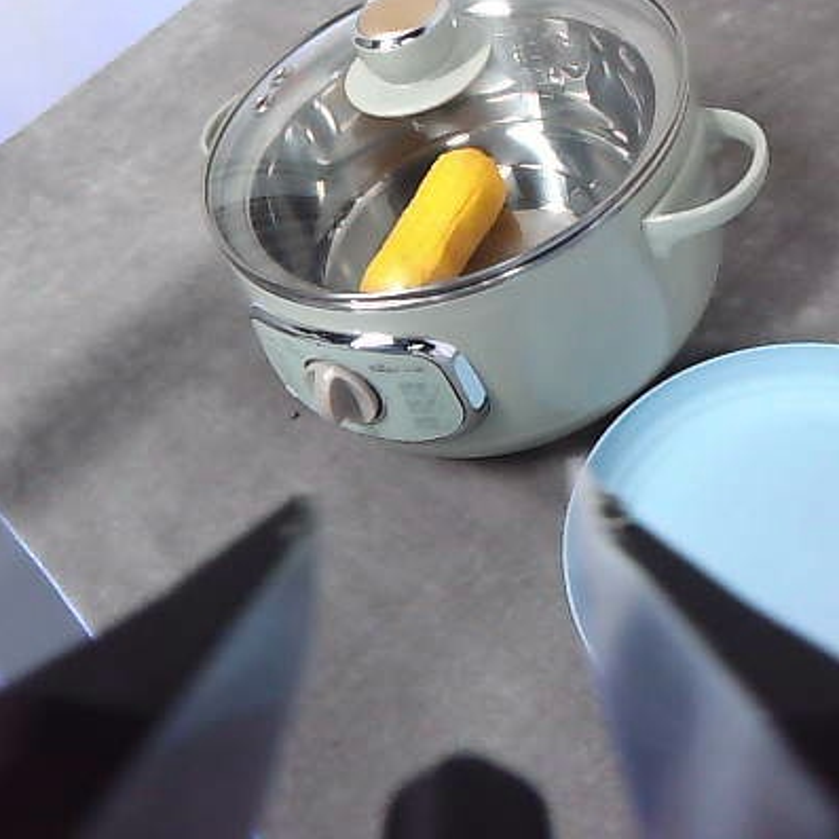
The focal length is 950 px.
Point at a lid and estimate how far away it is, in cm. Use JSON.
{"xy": [546, 66], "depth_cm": 52.1}
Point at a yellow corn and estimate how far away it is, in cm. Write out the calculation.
Location: (457, 203)
Opposite edges: (404, 209), (472, 252)
Size in pixels = √((472 − 404)² + (252 − 209)²) = 80 px
True size ≈ 4.2 cm
Distance = focal length × true size / size in pixels = 950 × 4.2 / 80 = 49.9 cm
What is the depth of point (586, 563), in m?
0.110
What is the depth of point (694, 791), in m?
0.083
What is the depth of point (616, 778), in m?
0.103
